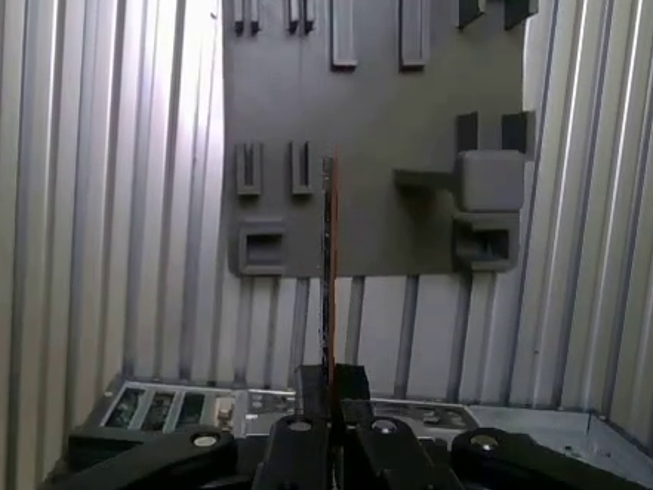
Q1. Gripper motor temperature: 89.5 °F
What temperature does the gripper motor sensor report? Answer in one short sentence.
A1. The gripper motor temperature is 89.5 °F.

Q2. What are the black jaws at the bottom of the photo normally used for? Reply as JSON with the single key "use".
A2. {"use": "gripping objects"}

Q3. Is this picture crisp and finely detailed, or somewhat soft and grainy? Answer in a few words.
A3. Somewhat soft and grainy

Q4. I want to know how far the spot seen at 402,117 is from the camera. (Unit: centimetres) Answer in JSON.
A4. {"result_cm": 40.3}

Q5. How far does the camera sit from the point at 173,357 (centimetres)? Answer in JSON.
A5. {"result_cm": 41.2}

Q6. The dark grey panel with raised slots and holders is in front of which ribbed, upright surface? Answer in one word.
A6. Wall

